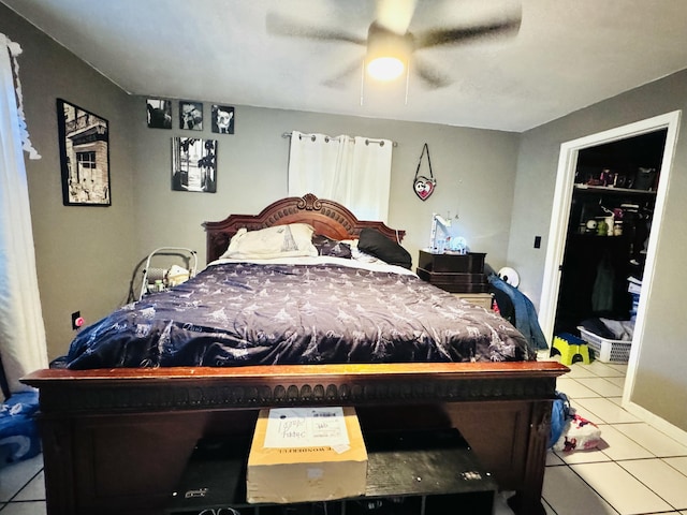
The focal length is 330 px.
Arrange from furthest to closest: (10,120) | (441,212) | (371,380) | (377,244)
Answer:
1. (441,212)
2. (377,244)
3. (10,120)
4. (371,380)

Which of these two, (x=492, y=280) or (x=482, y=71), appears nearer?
(x=482, y=71)

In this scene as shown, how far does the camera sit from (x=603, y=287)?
356 cm

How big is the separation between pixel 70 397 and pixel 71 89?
7.58ft

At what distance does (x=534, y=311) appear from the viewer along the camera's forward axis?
9.84 ft

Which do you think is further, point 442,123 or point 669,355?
point 442,123

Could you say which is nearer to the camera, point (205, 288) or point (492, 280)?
point (205, 288)

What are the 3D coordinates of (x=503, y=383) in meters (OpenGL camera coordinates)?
(0.65, -0.51, -1.35)

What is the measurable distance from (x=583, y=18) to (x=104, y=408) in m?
2.70

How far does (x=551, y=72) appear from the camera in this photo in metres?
2.24

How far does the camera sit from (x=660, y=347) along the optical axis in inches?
85.1

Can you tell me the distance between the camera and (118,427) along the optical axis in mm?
1178

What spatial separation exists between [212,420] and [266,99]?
274 centimetres

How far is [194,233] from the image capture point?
132 inches

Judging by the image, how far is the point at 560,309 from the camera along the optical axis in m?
3.72

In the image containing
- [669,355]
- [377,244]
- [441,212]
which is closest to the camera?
[669,355]

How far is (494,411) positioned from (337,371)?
27.1 inches

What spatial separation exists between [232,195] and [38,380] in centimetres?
250

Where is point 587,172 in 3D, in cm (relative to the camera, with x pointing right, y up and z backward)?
(255, 89, -346)

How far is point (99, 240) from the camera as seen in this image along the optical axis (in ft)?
8.99

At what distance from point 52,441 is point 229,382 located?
61 cm

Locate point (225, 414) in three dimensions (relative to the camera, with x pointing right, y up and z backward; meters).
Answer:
(-0.44, -0.59, -1.24)

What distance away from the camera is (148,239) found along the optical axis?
3320mm
